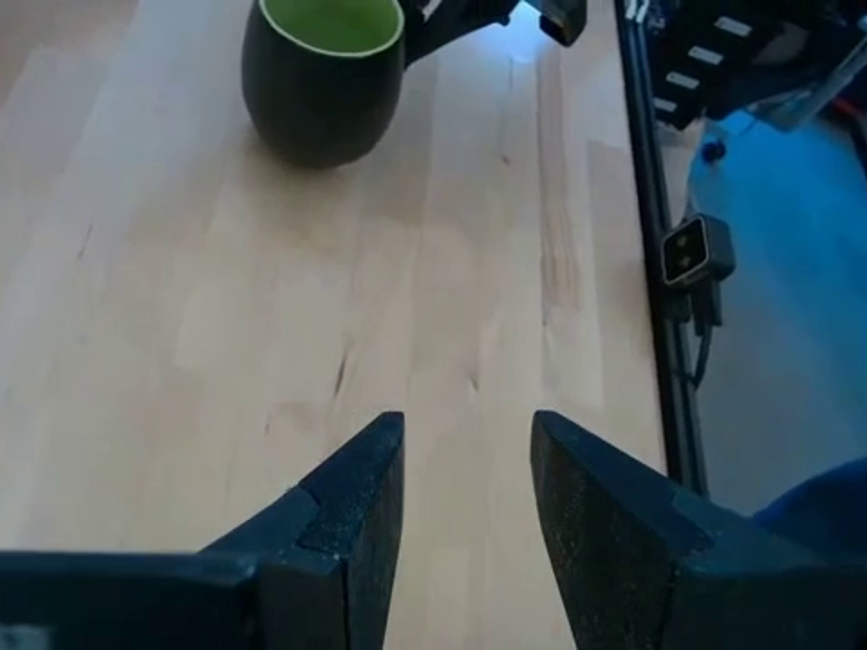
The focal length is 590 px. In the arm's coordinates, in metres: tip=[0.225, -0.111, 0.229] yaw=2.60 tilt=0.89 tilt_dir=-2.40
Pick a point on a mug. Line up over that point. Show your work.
Mug: pixel (324, 123)
Spot straight below the gripper: (285, 570)
Gap right in the picture ≈ -0.011 m (measured parallel to the ground, though from here the point appears right of the landing spot)
Gap up in the picture ≈ 0.253 m
Picture right, in the arm's axes = (cos(yaw), sin(yaw)) = (cos(2.60), sin(2.60)) = (-0.857, 0.516)
Picture up, in the arm's axes = (-sin(yaw), cos(yaw)) = (-0.516, -0.857)
Move = gap right × picture right + gap up × picture up = -0.011 × (-0.857, 0.516) + 0.253 × (-0.516, -0.857) = (-0.121, -0.222) m
Target = tip + move = (0.225, -0.111) + (-0.121, -0.222) = (0.104, -0.333) m
Length of the move = √((-0.121)² + (-0.222)²) = 0.253 m
Lined up to begin with (within 0.02 m)? 0.253 ≥ 0.02, so no
